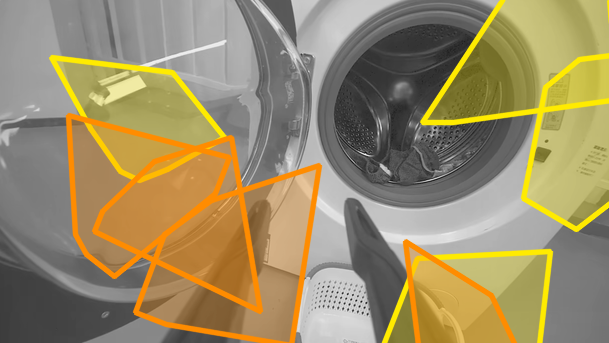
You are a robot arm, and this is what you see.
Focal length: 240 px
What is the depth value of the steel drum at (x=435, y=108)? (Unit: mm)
633
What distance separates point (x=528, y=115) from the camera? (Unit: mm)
345
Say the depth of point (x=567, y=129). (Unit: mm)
339
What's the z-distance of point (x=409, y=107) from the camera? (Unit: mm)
657
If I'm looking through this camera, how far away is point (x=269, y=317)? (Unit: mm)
544
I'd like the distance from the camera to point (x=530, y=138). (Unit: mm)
361
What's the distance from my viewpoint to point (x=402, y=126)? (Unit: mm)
680
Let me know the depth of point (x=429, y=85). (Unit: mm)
614
